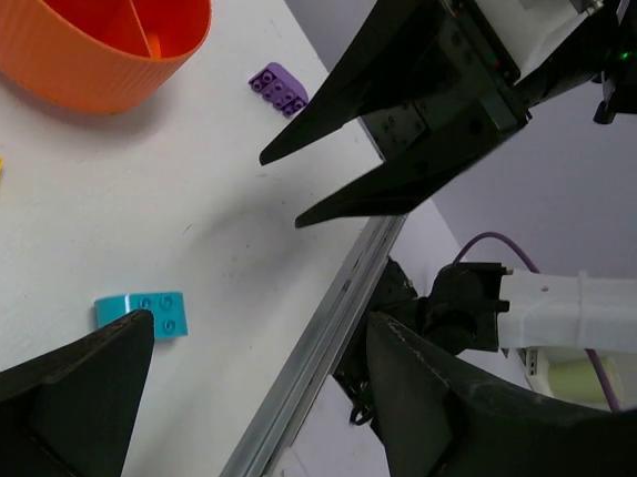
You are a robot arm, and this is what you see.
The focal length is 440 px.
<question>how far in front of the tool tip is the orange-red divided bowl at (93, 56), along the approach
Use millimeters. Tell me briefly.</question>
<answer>Approximately 171 mm.</answer>
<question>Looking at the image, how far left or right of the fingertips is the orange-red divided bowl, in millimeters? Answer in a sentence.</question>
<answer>It comes to 100 mm left.</answer>
